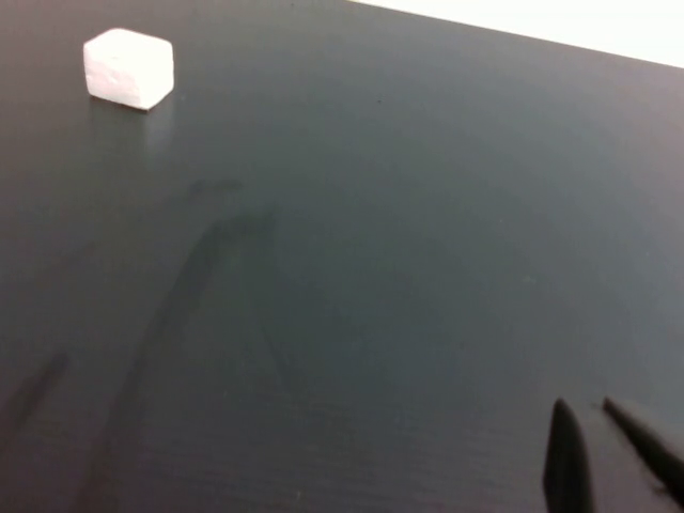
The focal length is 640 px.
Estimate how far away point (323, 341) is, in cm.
23.6
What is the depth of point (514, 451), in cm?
21.6
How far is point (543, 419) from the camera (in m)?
0.228
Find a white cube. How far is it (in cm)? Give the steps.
Location: (129, 64)
Endpoints: (84, 56), (173, 79)
Size in pixels = sqrt((173 - 84)**2 + (79 - 56)**2) = 92 px
Actual size ~ 4.5 cm
Distance from the camera = focal length * actual size / size in pixels = 640 * 4.5 / 92 = 31.3 cm
